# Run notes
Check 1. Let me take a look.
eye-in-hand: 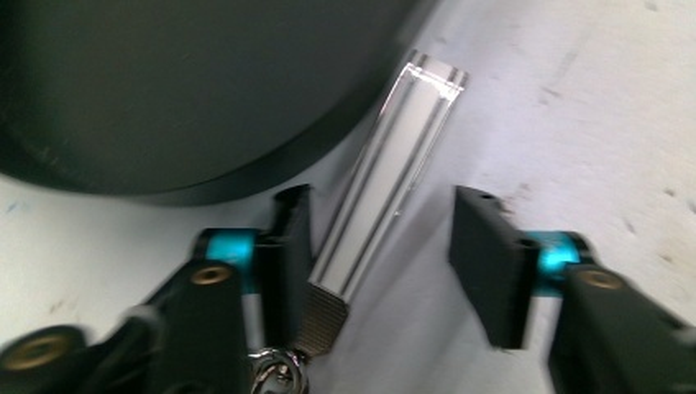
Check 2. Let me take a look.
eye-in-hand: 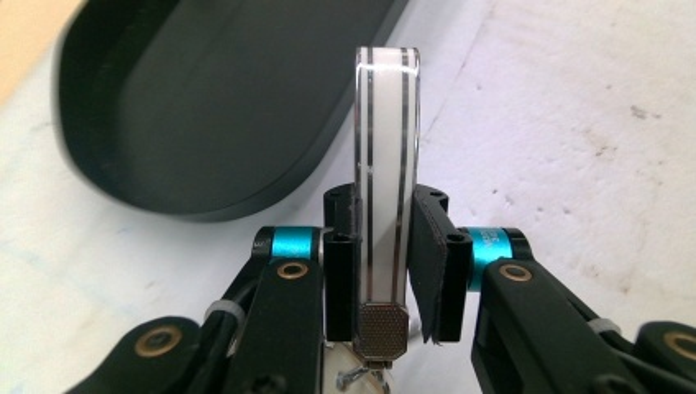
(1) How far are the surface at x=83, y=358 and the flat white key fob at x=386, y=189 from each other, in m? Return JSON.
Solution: {"estimate_m": 0.195}
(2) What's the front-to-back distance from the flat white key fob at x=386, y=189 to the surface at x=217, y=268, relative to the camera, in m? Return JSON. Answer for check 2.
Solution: {"estimate_m": 0.101}
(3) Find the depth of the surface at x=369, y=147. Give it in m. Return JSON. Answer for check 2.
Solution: {"estimate_m": 0.089}
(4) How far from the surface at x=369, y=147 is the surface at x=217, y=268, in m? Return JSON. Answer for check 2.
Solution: {"estimate_m": 0.138}
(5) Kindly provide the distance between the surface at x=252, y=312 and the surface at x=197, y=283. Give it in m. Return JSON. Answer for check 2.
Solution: {"estimate_m": 0.149}
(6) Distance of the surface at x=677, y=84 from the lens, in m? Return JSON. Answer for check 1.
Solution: {"estimate_m": 0.116}
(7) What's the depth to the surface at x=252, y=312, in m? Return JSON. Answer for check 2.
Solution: {"estimate_m": 0.059}
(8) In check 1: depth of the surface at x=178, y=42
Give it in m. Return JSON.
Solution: {"estimate_m": 0.120}
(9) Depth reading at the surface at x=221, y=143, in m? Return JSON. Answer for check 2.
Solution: {"estimate_m": 0.207}
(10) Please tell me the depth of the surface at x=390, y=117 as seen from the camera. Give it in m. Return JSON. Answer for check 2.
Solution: {"estimate_m": 0.087}
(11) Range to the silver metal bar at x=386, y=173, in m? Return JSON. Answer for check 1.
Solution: {"estimate_m": 0.114}
